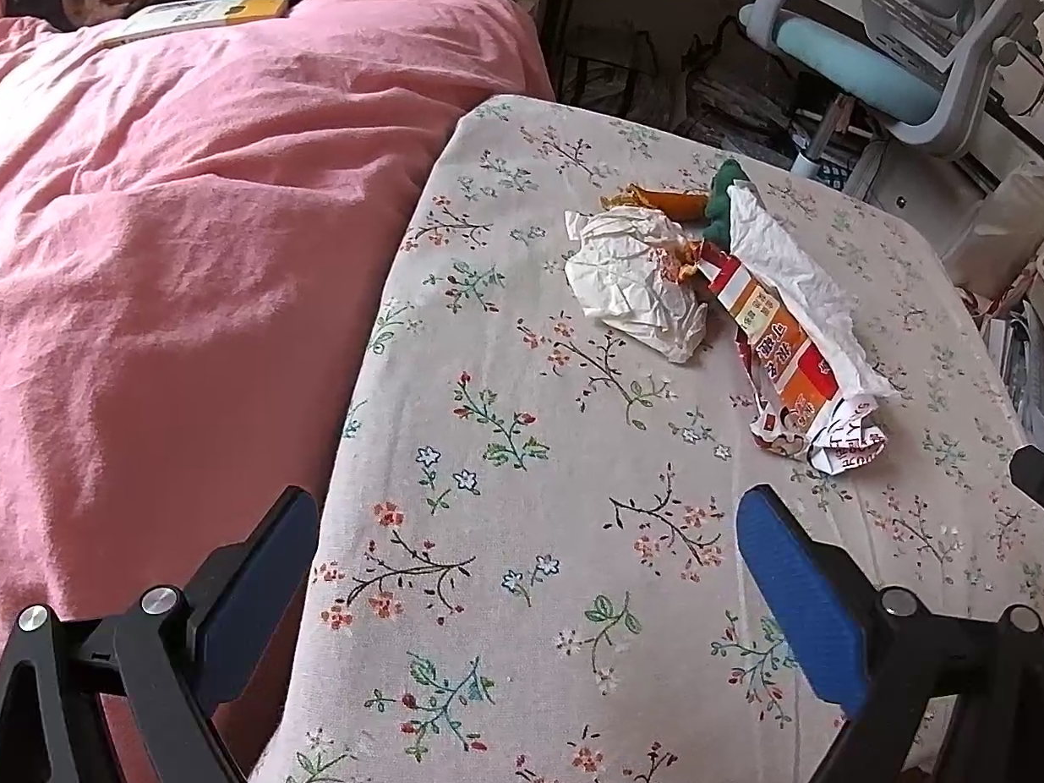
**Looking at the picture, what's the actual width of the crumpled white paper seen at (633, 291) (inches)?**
2.5 inches

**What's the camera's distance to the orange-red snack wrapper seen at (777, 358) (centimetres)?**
24.6 centimetres

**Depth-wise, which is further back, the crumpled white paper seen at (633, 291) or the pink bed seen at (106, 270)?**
the crumpled white paper

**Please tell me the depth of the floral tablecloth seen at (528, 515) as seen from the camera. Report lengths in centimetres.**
19.6 centimetres

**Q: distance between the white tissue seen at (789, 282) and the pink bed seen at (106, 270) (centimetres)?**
36.1 centimetres

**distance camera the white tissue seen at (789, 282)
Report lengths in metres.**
0.283 metres

